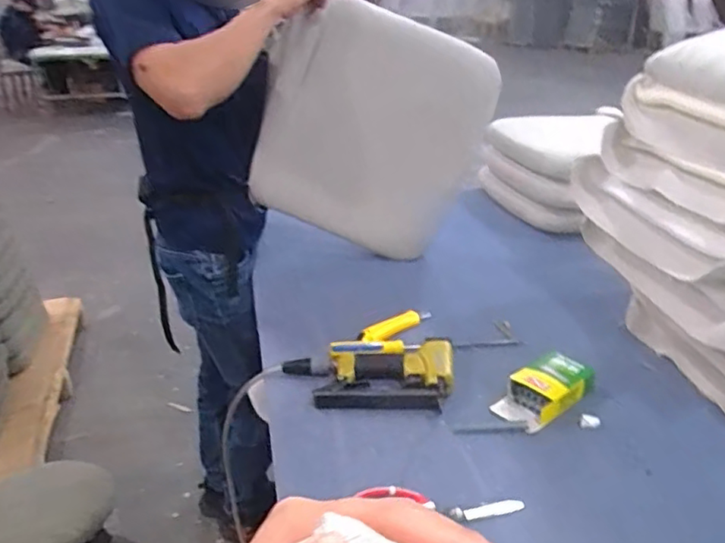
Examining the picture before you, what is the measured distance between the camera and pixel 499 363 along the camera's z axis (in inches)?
37.95

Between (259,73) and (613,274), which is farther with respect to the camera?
(613,274)

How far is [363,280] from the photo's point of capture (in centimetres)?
132.6

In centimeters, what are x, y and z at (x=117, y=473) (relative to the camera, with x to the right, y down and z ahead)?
(-79.0, 65.5, 196.8)

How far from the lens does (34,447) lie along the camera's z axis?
1906 mm

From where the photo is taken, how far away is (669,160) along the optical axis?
81.8 cm

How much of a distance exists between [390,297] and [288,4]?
2.034 ft

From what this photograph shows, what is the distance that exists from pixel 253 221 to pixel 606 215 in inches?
29.19

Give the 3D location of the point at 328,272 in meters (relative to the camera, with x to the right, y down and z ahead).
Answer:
(-0.075, 0.003, 1.327)

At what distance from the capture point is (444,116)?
4.377ft

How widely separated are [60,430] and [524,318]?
1770 millimetres

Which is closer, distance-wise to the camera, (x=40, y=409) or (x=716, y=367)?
(x=716, y=367)

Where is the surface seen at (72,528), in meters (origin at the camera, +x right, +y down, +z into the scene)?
(-0.683, 0.609, 1.443)

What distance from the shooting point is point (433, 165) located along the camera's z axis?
4.613 ft

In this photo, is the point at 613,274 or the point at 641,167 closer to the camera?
the point at 641,167

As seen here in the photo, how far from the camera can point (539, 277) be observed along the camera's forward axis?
4.053 ft

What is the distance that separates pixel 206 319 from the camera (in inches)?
51.60

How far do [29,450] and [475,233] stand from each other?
59.85 inches

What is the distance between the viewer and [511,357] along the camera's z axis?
979mm

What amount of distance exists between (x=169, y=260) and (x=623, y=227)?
2.928ft

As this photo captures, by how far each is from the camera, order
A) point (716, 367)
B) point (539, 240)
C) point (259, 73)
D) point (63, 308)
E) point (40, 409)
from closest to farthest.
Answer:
1. point (716, 367)
2. point (259, 73)
3. point (539, 240)
4. point (40, 409)
5. point (63, 308)

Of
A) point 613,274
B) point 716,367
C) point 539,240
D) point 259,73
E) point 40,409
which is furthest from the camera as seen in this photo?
point 40,409

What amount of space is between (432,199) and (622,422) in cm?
79.4
